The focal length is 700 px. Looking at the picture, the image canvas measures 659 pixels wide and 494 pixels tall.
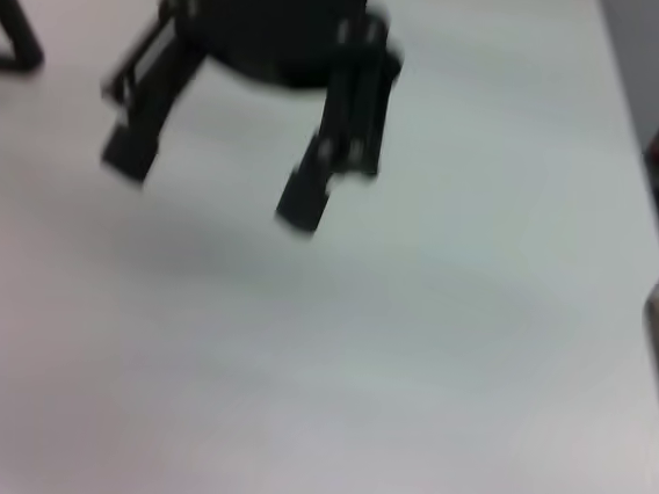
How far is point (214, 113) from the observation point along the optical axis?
1.536 ft

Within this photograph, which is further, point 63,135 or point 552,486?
point 63,135

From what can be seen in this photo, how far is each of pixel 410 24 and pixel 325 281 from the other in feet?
0.93

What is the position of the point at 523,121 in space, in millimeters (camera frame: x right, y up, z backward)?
(140, 91, -512)

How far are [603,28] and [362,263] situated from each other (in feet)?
1.21

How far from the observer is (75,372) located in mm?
330

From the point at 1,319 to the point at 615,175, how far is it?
1.273 feet

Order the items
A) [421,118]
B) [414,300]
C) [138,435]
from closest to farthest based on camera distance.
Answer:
[138,435] < [414,300] < [421,118]

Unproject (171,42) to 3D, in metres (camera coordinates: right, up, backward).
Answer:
(-0.054, 0.070, -0.244)

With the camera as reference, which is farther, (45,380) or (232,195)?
(232,195)

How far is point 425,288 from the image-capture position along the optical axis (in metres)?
0.39

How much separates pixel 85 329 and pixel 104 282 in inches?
1.19

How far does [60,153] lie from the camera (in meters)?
0.42

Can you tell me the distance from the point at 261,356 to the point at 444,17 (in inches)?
14.57

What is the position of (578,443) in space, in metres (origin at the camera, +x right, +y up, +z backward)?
(0.120, -0.095, -0.341)

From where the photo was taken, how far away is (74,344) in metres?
0.34

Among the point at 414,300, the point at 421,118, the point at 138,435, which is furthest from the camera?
the point at 421,118

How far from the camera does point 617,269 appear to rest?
0.42m

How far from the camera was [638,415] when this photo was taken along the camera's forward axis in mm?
357

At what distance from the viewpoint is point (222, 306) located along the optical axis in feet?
1.20

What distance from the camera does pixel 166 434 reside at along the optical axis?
12.36 inches

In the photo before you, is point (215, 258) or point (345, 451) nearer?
point (345, 451)

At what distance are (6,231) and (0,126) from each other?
85mm
